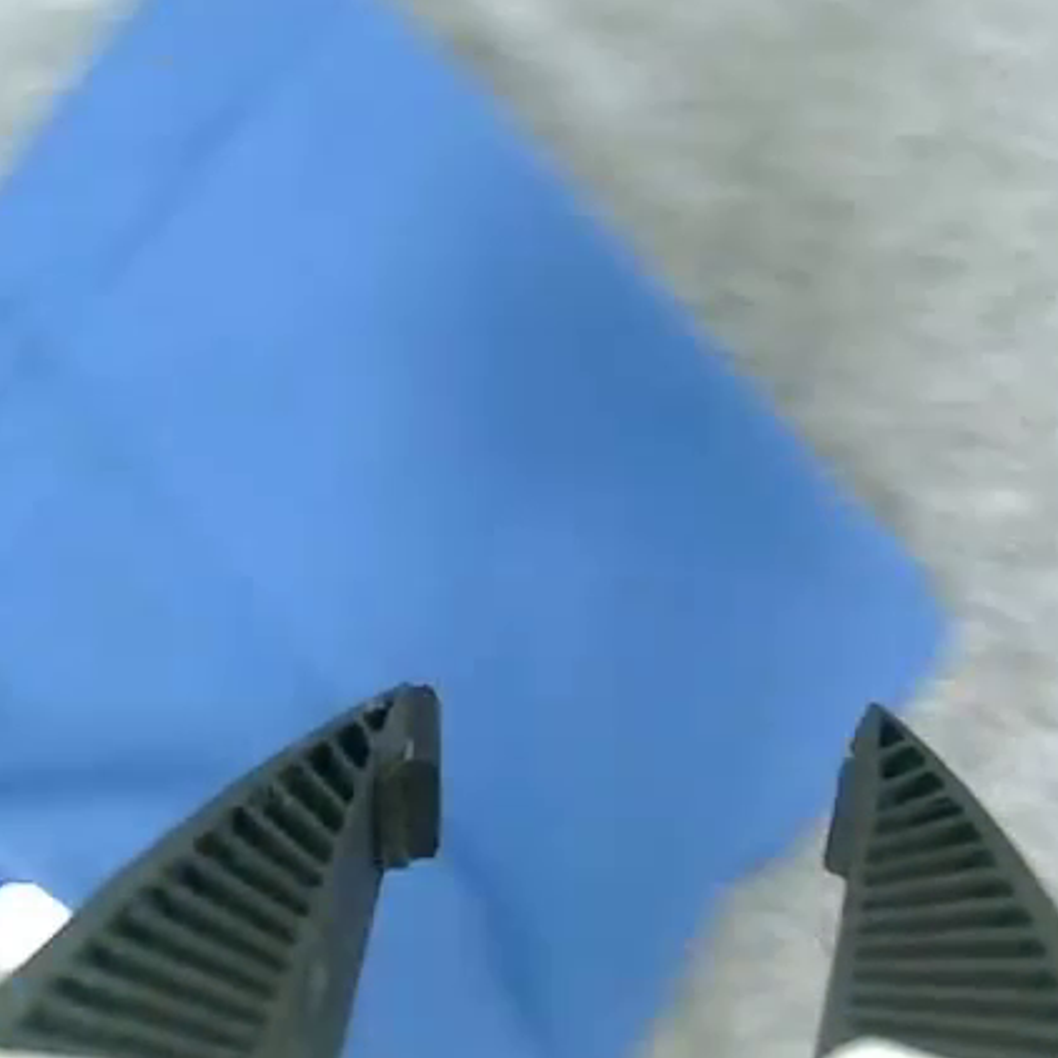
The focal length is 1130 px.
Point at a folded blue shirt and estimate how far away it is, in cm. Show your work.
Location: (347, 414)
Edge pixels: (71, 901), (621, 253)
Size in the image = √((621 − 71)² + (901 − 253)²) = 850 px
True size ≈ 14.9 cm
Depth = focal length × true size / size in the image = 1130 × 14.9 / 850 = 19.8 cm
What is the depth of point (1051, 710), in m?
0.207
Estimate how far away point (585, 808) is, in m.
0.202
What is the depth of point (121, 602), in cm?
19.7
